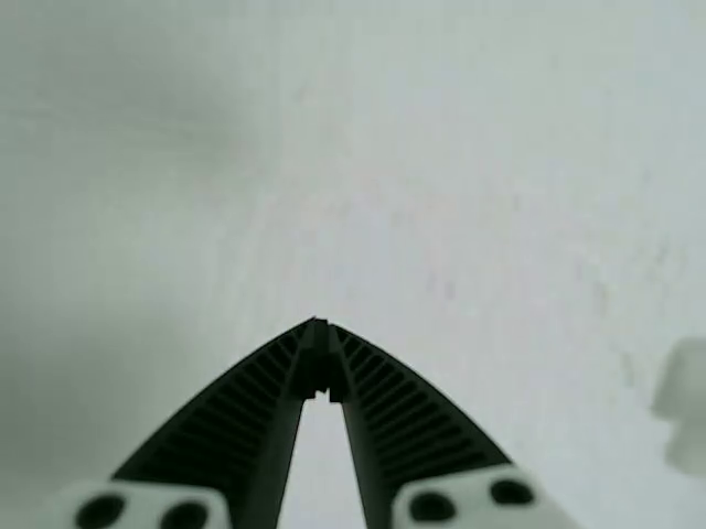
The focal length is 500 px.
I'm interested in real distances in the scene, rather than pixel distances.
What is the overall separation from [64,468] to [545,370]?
0.700ft

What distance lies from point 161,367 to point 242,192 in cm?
8.2

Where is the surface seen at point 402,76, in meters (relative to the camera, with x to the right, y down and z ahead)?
(0.019, -0.073, 0.195)

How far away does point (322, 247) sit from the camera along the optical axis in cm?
20.3

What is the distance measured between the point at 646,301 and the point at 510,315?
5.5cm

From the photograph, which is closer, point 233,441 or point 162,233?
point 233,441

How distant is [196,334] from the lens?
210 millimetres

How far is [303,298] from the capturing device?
0.206m

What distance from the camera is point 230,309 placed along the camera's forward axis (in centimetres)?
20.8

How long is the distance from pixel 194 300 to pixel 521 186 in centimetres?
14.1

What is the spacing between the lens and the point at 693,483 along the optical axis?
0.216 meters

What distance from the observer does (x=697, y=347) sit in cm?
20.6

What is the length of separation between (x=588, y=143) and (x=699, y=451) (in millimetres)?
140

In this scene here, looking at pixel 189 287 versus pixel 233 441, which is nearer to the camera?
pixel 233 441

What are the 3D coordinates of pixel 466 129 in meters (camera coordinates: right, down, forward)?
(0.045, -0.053, 0.196)

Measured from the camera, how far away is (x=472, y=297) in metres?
0.205

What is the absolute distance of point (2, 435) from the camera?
0.218 m

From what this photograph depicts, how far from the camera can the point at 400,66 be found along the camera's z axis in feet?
0.637

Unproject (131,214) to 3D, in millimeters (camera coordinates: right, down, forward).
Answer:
(-89, -20, 201)

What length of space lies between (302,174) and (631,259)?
137 mm
